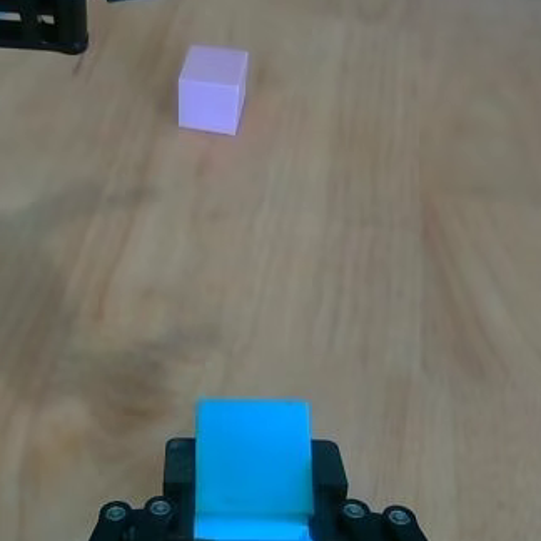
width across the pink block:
3 centimeters
